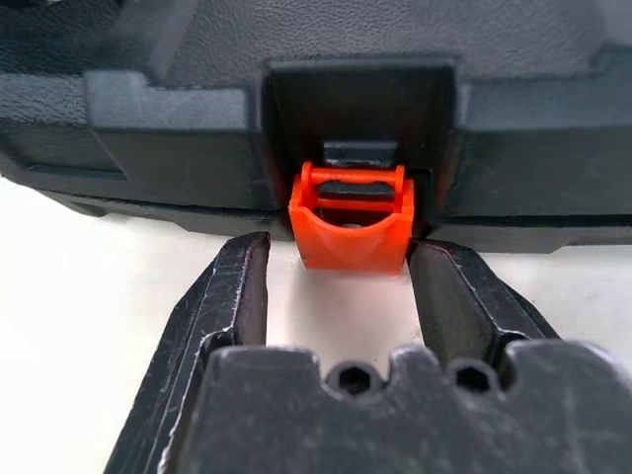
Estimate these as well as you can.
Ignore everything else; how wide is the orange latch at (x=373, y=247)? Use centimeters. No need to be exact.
About 3 centimeters
